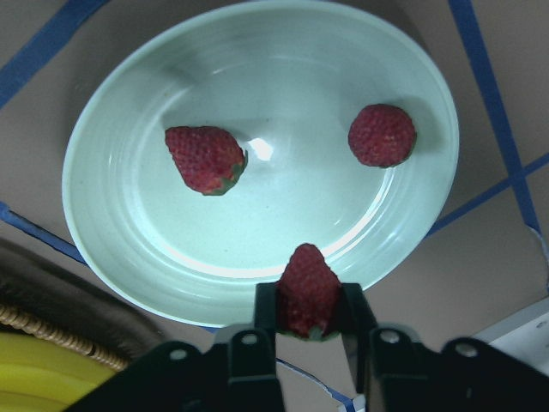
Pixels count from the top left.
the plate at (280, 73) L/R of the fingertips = left
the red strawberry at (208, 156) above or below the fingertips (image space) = above
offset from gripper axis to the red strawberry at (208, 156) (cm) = 4.4 left / 5.5 up
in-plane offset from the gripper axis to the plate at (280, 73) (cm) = 1.2 left / 9.1 up
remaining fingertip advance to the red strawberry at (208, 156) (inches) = 1.1
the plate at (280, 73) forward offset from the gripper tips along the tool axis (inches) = 1.5
